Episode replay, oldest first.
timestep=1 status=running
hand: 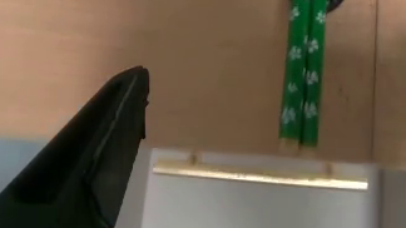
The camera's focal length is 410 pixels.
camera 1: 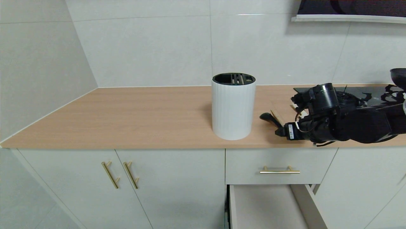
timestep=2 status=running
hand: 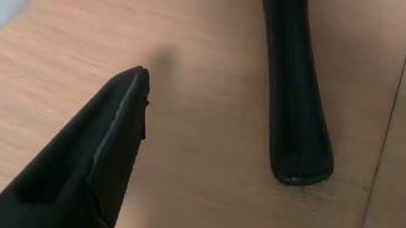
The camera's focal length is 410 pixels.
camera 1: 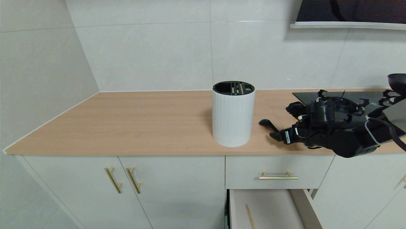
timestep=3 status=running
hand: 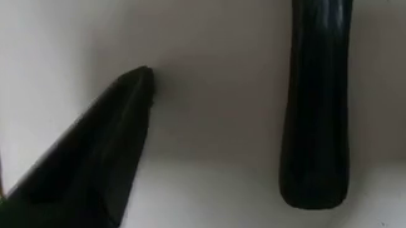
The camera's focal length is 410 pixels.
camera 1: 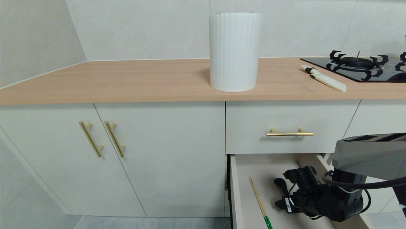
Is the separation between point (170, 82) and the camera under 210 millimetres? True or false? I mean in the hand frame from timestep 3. true
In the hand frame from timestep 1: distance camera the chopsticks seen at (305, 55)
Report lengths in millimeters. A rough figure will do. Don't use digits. one hundred sixty-eight millimetres
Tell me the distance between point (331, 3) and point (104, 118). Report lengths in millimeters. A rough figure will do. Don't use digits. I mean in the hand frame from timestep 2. one hundred twenty-one millimetres
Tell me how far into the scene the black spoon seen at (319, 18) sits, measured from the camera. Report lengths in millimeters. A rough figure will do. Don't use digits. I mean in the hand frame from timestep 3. one hundred six millimetres
